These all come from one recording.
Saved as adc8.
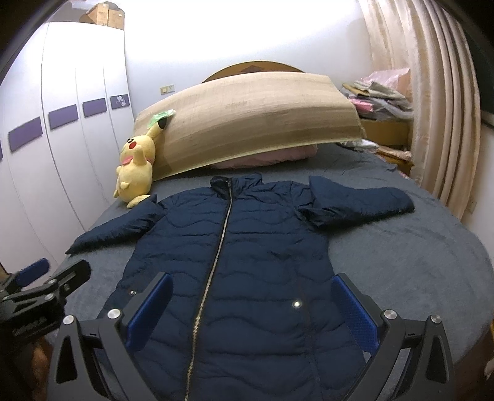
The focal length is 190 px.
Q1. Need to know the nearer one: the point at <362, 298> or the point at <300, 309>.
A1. the point at <362, 298>

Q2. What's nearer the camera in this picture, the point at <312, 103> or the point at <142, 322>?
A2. the point at <142, 322>

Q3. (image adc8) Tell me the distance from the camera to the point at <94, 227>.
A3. 58.3 cm

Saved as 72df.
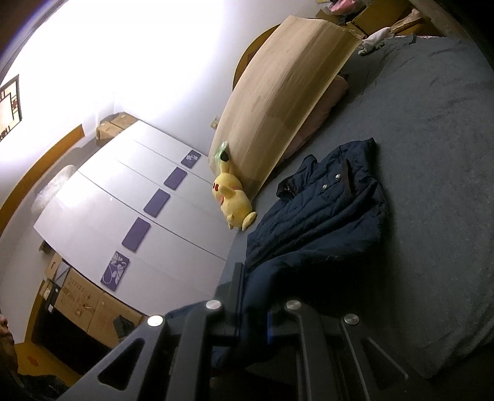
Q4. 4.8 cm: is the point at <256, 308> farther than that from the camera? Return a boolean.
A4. true

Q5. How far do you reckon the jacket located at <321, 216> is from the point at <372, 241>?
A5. 13.1 cm

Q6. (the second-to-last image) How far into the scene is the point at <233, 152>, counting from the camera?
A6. 77.4 cm

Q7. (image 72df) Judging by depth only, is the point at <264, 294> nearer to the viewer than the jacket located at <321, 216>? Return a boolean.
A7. true

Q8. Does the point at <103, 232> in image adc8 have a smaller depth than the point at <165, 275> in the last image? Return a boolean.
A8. true

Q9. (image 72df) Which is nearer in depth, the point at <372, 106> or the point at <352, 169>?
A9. the point at <352, 169>

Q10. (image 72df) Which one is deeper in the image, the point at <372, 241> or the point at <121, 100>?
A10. the point at <121, 100>

